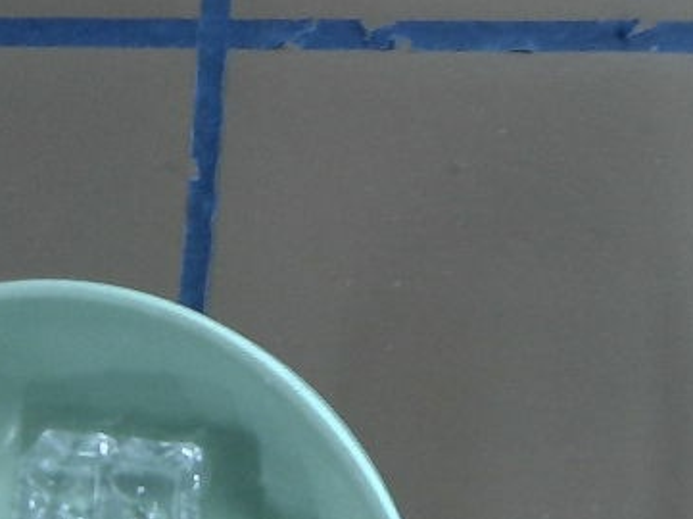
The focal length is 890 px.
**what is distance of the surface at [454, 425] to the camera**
27.1 centimetres

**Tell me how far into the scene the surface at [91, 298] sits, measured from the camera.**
18.2 centimetres

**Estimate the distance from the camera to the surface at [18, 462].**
20.1 centimetres

